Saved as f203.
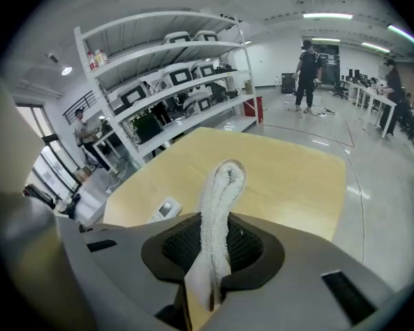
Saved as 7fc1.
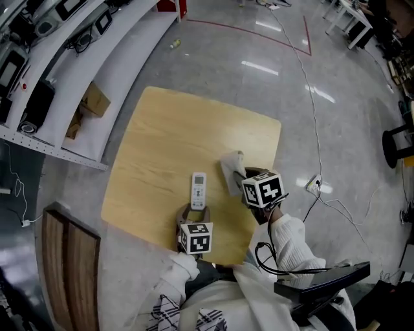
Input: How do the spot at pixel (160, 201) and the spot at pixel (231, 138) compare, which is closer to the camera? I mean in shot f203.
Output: spot at pixel (160, 201)
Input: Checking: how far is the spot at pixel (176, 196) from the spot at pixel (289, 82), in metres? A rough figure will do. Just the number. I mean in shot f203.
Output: 5.17
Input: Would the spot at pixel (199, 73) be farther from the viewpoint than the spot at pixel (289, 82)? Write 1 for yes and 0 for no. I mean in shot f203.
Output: 0
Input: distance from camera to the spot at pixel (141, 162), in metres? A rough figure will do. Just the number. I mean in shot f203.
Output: 0.86
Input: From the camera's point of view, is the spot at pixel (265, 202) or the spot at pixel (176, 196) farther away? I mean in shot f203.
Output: spot at pixel (176, 196)
